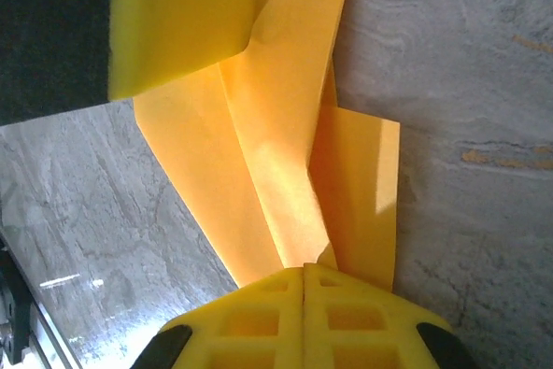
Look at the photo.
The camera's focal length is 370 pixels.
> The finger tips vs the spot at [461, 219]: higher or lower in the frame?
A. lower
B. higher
A
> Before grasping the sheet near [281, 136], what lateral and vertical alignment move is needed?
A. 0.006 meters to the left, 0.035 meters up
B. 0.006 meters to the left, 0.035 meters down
A
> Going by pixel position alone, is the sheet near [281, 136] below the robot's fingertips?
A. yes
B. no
B
